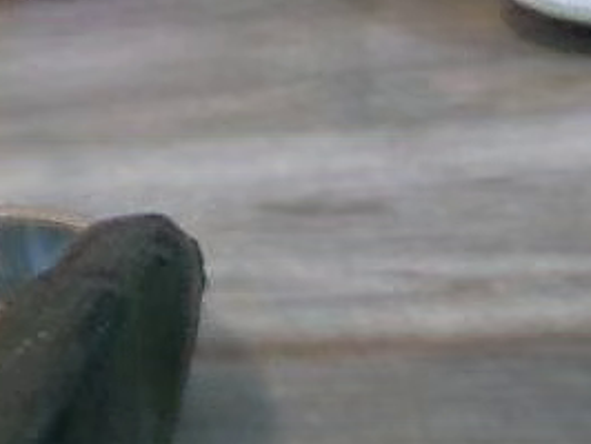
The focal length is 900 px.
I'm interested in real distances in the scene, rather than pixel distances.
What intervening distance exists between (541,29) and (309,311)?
0.747ft

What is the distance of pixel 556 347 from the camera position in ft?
0.743

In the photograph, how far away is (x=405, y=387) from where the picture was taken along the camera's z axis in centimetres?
22.3

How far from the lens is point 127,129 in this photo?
0.382 meters

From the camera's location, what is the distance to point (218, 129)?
1.213ft

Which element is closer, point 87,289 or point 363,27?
point 87,289

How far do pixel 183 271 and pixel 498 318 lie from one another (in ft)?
0.520

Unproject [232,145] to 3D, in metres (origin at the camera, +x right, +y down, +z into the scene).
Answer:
(-0.024, -0.030, 0.356)

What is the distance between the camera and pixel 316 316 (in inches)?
9.97

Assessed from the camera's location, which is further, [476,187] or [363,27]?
[363,27]

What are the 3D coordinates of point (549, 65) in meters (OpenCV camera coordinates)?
(0.110, -0.068, 0.380)

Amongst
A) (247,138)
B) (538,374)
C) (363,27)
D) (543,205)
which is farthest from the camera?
(363,27)

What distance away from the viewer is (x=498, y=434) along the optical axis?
20.5 centimetres

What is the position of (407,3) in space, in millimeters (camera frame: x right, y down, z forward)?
(60, -116, 470)

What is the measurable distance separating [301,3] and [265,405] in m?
0.314

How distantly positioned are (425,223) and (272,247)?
0.049 metres

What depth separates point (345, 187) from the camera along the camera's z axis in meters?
0.313

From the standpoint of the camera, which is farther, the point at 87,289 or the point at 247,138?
the point at 247,138

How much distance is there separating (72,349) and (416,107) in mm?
303

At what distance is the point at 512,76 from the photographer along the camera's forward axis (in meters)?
0.377

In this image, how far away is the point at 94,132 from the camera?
38.4 centimetres

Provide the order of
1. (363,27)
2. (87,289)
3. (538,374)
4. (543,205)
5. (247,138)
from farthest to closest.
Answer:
1. (363,27)
2. (247,138)
3. (543,205)
4. (538,374)
5. (87,289)

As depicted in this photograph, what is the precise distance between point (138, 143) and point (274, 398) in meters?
0.171
